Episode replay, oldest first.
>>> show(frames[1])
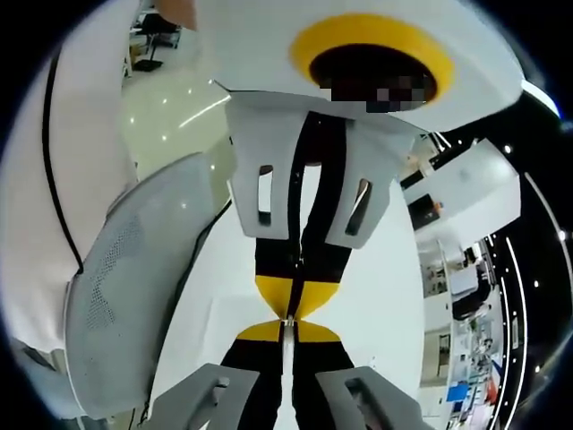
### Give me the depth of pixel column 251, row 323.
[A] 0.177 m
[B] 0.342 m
[B]

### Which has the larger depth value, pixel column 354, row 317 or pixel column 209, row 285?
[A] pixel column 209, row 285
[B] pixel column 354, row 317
[B]

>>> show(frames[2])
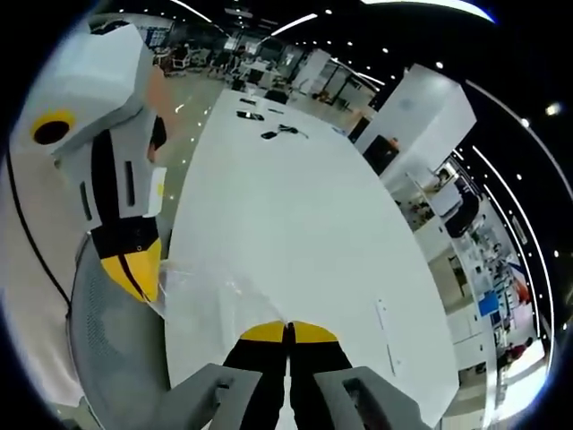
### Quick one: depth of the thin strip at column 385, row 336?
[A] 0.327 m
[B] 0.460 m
[B]

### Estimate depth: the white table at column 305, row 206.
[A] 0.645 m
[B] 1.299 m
[A]

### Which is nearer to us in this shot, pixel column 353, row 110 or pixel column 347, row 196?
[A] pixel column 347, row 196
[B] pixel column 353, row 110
[A]

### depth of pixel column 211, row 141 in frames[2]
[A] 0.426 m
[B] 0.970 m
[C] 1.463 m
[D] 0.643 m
[D]

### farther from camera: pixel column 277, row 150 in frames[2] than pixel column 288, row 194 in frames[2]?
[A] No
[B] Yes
[B]

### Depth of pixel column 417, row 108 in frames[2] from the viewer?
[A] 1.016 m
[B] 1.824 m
[B]

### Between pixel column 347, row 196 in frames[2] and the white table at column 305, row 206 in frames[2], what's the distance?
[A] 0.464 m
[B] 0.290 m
[B]

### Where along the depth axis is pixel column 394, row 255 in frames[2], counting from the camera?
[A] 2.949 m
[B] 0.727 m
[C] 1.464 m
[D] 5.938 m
[B]

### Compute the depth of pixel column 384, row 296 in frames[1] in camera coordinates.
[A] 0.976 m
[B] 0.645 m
[B]

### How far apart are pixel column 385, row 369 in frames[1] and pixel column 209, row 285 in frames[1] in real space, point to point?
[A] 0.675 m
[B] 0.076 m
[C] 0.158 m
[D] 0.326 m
[A]

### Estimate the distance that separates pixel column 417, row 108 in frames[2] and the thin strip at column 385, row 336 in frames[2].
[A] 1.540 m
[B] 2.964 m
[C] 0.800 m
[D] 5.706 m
[B]

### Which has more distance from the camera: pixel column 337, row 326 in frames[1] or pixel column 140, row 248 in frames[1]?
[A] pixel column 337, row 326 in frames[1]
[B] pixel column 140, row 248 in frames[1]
[A]

